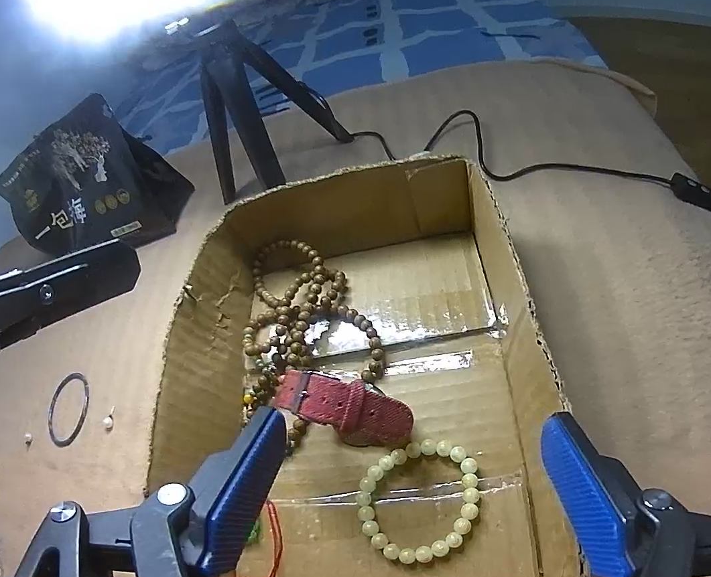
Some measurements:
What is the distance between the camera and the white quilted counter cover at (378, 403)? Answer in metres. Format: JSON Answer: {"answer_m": null}
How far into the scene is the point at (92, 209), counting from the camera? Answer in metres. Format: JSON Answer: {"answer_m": 0.371}
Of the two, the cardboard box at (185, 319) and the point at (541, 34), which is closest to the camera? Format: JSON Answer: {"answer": "cardboard box at (185, 319)"}
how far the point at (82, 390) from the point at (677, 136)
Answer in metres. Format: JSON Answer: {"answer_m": 1.170}
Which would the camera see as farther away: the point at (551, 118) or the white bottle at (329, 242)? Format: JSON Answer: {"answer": null}
